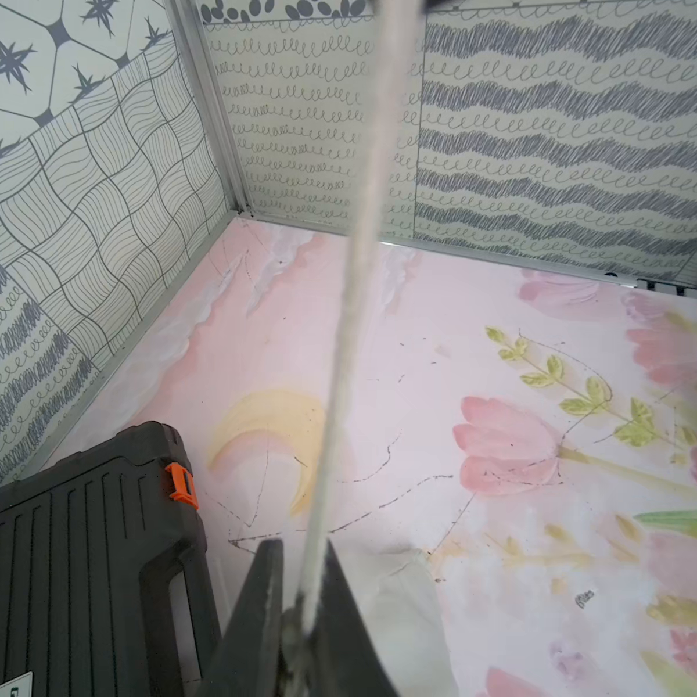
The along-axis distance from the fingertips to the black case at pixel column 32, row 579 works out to 5.9 inches.
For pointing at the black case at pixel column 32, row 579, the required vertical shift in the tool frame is down.
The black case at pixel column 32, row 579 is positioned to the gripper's left.
